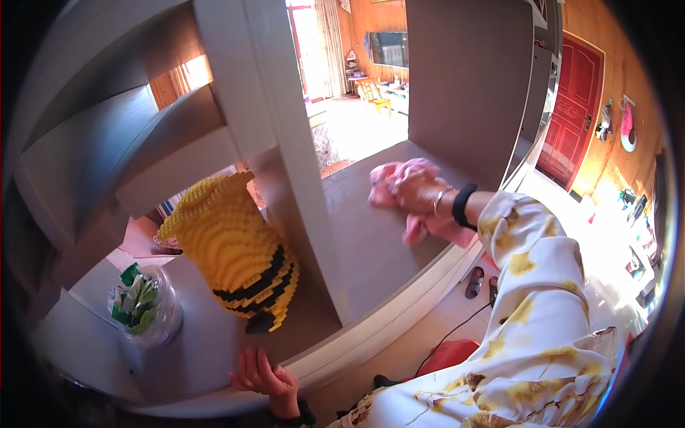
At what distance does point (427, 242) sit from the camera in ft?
1.281

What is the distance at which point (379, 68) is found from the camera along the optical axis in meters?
3.792

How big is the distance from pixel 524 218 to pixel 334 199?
40.3 cm

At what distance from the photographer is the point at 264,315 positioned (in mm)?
263

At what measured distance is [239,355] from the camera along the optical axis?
0.268 meters

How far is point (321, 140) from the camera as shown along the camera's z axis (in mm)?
2133

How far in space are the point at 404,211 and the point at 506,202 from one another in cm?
24.0

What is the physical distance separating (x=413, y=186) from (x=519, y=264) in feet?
0.882

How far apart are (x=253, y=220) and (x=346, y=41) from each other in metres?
5.236

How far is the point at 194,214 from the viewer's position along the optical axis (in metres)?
0.219

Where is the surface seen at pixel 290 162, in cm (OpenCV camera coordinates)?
(-2.2, -2.0, 10.1)

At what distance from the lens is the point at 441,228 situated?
0.399 m

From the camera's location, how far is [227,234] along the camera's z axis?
0.232 meters

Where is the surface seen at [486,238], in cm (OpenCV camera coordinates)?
(22.6, 5.1, 27.1)

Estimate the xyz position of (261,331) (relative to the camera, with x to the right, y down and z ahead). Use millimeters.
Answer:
(-107, 181, 259)

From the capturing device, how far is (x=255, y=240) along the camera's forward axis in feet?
0.871
